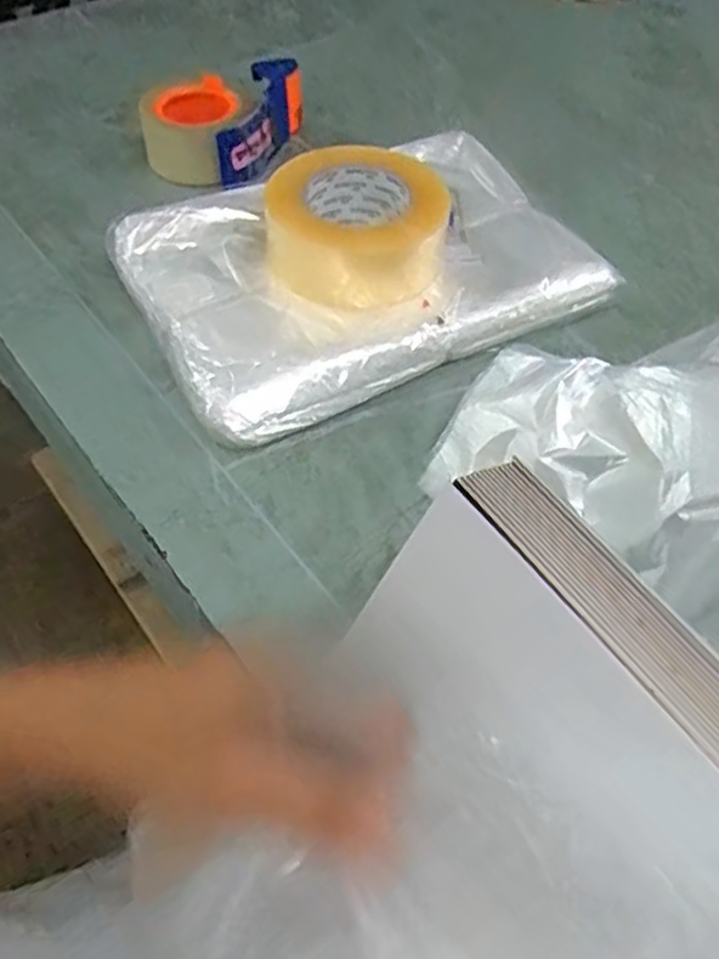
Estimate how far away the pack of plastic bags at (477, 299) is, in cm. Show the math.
Endpoints: (191, 406), (585, 241)
True size ≈ 33.3 cm
Size in pixels = sqrt((585 - 191)^2 + (406 - 241)^2) = 427 px
Focal length ≈ 740 px
Depth = focal length * true size / size in pixels = 740 * 33.3 / 427 = 57.7 cm
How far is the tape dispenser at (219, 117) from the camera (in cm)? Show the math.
Endpoints: (139, 122), (302, 122)
True size ≈ 15.1 cm
Size in pixels = 302 - 139 = 163 px
Depth = focal length * true size / size in pixels = 740 * 15.1 / 163 = 68.6 cm
